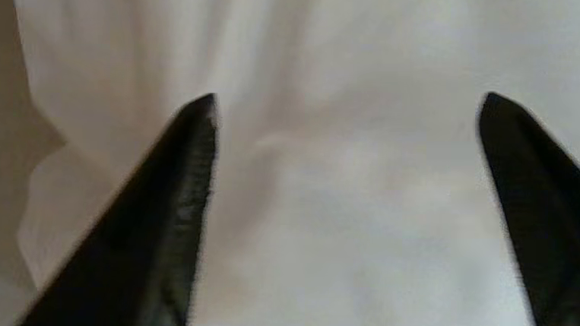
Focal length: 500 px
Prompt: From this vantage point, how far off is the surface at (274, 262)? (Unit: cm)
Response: 16.0 cm

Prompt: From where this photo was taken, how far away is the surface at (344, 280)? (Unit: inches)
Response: 6.4 in

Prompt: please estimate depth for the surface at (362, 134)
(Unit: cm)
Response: 15.7 cm

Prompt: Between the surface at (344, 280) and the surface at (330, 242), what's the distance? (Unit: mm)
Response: 14 mm

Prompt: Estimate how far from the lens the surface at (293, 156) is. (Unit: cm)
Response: 15.7 cm

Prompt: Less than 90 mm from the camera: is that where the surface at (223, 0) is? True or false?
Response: false

